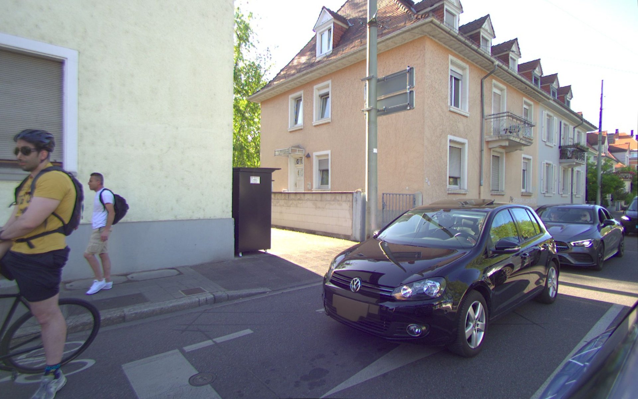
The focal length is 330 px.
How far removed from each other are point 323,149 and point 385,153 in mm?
3841

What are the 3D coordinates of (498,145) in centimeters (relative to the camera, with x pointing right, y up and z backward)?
(873, 231, -1564)

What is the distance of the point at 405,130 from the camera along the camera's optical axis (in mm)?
12757

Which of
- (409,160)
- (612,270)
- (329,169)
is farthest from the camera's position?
(329,169)

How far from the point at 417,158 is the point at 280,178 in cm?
909

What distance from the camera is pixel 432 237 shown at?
5.36 metres

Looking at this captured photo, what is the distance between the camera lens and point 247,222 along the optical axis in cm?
747

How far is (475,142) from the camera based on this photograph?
14623 millimetres

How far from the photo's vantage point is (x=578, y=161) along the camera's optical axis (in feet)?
75.7

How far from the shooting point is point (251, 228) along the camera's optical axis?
24.7 ft

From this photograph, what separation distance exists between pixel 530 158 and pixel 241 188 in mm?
19125

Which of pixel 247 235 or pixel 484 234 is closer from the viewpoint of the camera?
pixel 484 234

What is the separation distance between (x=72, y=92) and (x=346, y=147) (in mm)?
11193

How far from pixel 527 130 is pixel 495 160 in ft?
6.49

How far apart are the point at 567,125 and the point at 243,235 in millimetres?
27535

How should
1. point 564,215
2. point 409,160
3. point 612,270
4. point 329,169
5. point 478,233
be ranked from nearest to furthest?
point 478,233, point 612,270, point 564,215, point 409,160, point 329,169

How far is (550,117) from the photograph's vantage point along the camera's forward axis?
22045mm

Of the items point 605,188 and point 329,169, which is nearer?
point 329,169

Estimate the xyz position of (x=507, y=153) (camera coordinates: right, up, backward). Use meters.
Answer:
(9.98, 2.12, -17.06)

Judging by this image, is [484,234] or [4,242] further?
[484,234]

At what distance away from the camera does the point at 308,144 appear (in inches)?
680

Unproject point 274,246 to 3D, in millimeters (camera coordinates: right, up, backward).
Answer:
(-1057, -1297, -8760)

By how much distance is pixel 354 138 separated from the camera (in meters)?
14.8
